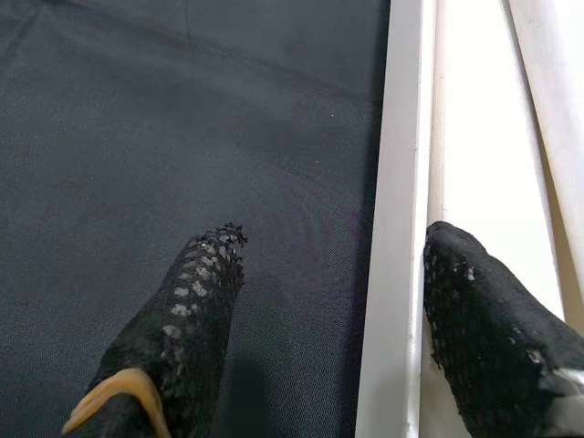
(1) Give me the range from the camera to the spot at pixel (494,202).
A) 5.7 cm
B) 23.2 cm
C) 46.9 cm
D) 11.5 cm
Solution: D
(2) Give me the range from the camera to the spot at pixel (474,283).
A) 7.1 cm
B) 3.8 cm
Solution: A
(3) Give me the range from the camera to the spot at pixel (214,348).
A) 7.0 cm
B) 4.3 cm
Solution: A
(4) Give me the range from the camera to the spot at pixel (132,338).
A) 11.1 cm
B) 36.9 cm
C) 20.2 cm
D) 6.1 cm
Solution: D
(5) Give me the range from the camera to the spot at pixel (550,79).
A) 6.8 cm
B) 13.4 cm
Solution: B
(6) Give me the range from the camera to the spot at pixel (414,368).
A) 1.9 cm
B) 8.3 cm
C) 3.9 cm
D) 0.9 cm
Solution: B
